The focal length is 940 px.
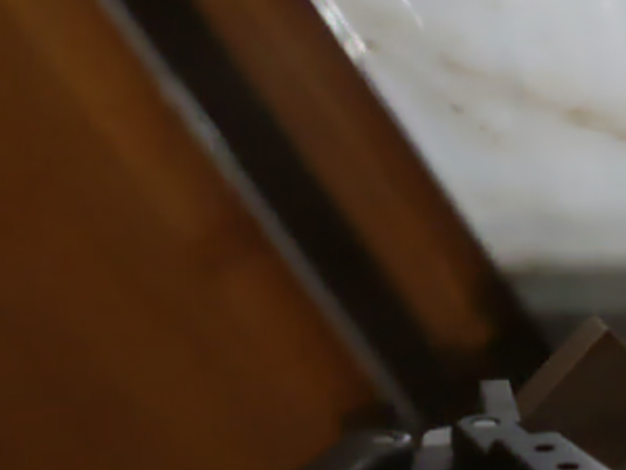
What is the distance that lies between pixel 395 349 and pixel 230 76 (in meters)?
0.174

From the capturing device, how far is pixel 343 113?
500 millimetres

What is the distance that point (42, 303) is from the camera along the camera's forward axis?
27.6 cm

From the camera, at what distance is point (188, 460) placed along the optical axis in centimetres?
27.7

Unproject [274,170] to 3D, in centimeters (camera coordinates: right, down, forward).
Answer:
(-2.1, -3.5, 51.8)

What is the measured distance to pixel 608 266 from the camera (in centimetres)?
50.4

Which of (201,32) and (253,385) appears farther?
(201,32)

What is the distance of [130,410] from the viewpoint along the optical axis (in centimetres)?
27.8

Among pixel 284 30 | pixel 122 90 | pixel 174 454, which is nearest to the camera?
pixel 122 90

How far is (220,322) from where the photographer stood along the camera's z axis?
265mm

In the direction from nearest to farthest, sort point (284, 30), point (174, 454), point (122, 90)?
point (122, 90) < point (174, 454) < point (284, 30)

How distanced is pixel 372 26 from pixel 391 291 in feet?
0.475

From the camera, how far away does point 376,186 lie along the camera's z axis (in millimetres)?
504

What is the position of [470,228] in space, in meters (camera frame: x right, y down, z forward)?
(0.087, -0.003, 0.517)

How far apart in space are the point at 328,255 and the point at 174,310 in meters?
0.259

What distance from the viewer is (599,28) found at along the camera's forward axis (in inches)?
18.82

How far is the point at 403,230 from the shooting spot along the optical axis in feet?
1.658

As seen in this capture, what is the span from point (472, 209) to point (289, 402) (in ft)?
0.894

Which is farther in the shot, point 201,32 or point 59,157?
point 201,32

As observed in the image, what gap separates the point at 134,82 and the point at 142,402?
3.51 inches

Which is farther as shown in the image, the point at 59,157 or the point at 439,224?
the point at 439,224

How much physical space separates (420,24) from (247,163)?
4.76 inches

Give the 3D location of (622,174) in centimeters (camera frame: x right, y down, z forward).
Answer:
(16.6, -3.2, 49.1)
